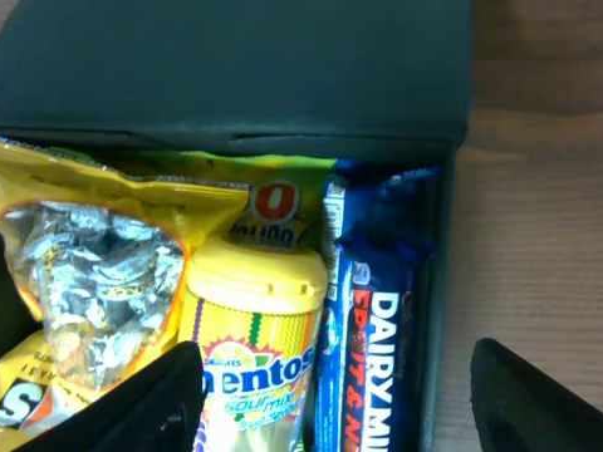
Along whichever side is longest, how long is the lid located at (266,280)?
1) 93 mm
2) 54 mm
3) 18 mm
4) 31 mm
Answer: 2
